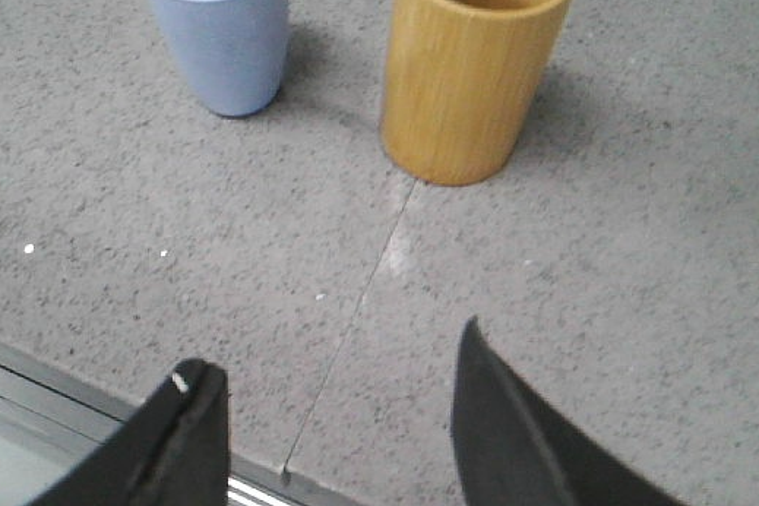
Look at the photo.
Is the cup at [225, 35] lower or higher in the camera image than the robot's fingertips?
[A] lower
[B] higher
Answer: [B]
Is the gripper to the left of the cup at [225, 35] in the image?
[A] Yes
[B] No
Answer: [B]
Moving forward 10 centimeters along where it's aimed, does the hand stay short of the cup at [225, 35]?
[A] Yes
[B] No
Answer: [A]
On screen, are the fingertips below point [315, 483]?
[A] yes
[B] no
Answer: [B]
